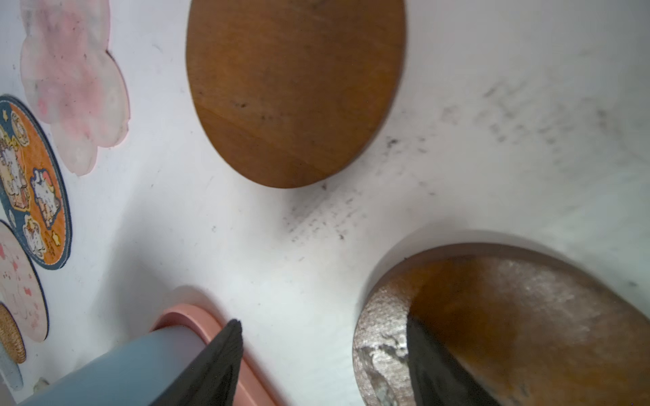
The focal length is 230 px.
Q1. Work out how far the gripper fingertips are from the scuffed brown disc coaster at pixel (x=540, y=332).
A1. I'd put it at 7.7 cm.

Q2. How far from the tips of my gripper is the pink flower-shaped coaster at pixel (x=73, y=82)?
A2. My estimate: 25.5 cm.

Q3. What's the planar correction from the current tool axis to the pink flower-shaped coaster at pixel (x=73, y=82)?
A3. Shift 19.9 cm left and 8.6 cm up.

